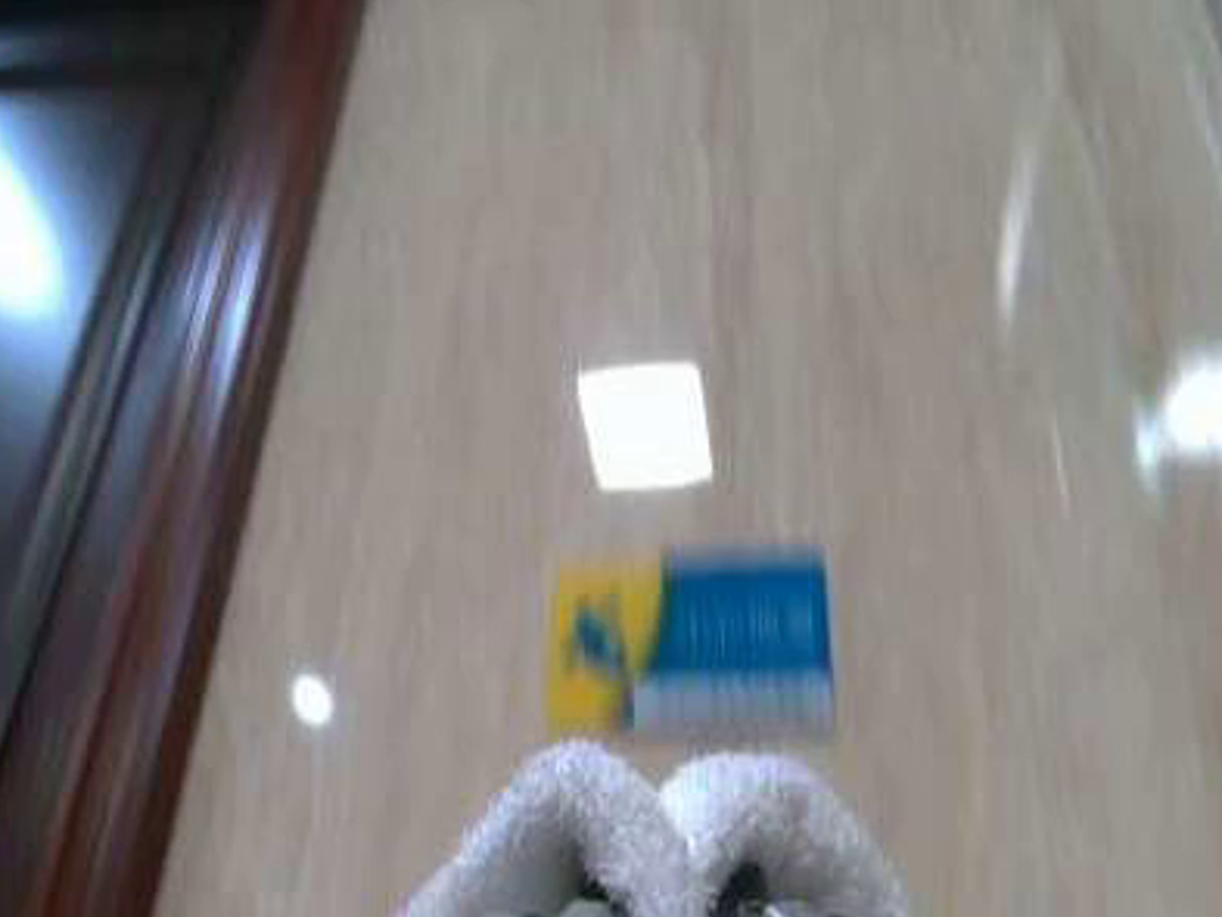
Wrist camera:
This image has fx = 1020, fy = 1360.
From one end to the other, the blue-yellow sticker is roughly 101 millimeters.
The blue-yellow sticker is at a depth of 366 millimeters.
